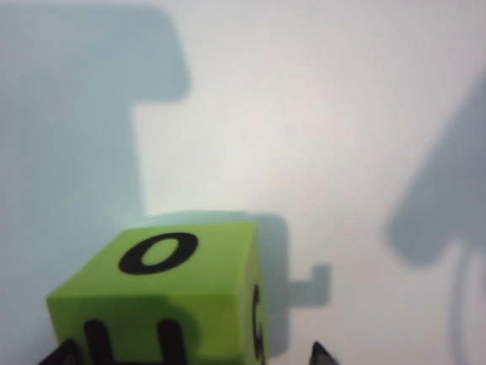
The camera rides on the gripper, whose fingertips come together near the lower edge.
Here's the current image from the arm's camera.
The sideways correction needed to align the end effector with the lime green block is 0.007 m left.
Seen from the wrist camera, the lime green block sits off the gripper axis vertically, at 0.010 m up.
